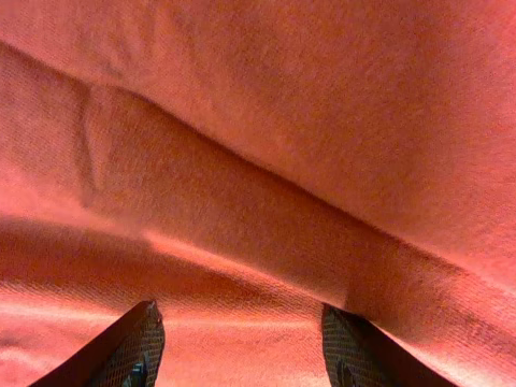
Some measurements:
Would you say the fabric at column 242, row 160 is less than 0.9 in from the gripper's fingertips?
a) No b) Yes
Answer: a
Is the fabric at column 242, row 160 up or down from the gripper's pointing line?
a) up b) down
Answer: a
